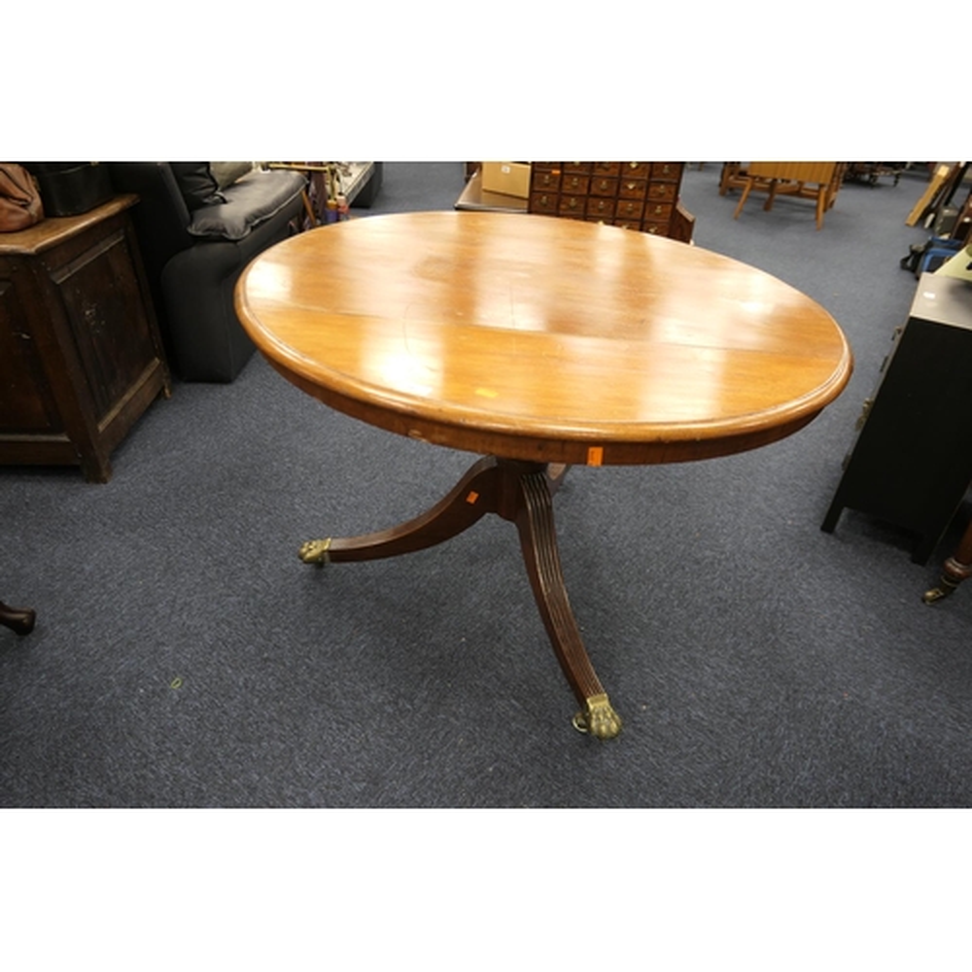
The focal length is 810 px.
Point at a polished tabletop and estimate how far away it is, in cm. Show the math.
Position in the image: (541, 335)
Edge pixels: (238, 300), (850, 370)
Apparent size = sqrt((850 - 238)^2 + (370 - 300)^2) = 616 px
True size ≈ 102.4 cm
Distance = focal length * true size / apparent size = 810 * 102.4 / 616 = 134.6 cm
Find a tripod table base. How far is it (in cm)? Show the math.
Position in the image: (537, 547)
Edge pixels: (436, 504), (619, 718)
Apparent size = sqrt((619 - 436)^2 + (718 - 504)^2) = 282 px
True size ≈ 59.1 cm
Distance = focal length * true size / apparent size = 810 * 59.1 / 282 = 169.8 cm
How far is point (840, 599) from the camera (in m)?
1.960
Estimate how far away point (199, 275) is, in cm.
243.9
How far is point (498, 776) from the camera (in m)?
1.588
